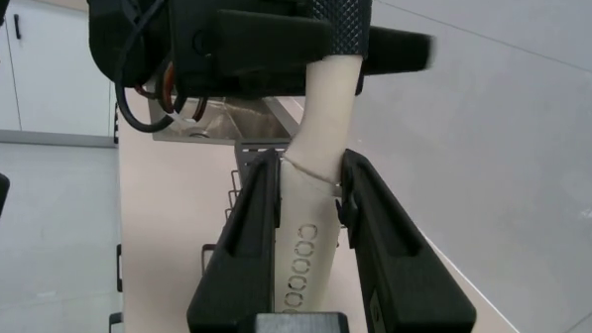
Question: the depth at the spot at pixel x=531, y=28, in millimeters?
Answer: 563

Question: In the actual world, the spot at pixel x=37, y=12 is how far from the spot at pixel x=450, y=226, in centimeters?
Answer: 181.2

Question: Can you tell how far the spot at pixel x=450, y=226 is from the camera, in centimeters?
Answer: 69.2

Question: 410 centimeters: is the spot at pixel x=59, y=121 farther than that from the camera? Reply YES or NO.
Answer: NO.

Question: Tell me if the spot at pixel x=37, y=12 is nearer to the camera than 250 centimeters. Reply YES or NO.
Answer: YES.

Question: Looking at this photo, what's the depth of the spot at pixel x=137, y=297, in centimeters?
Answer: 37.9

